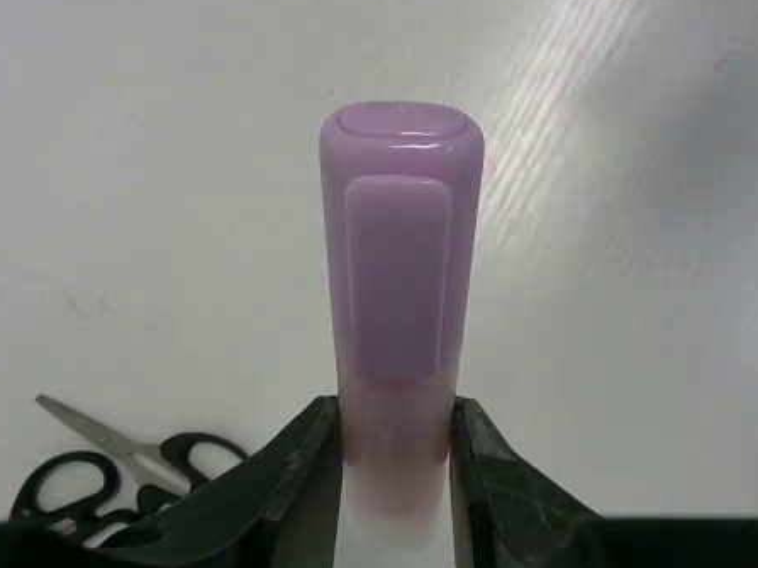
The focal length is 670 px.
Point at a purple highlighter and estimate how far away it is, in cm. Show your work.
Position in the image: (401, 297)
Edge pixels: (333, 324), (463, 324)
Apparent span = 463 − 333 = 130 px
True span ≈ 2.1 cm
Depth = focal length × true span / apparent span = 670 × 2.1 / 130 = 10.8 cm
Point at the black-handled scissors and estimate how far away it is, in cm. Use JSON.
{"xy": [109, 480], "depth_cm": 30.9}
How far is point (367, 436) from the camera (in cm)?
13.0
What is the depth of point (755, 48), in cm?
28.7
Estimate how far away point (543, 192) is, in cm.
29.6
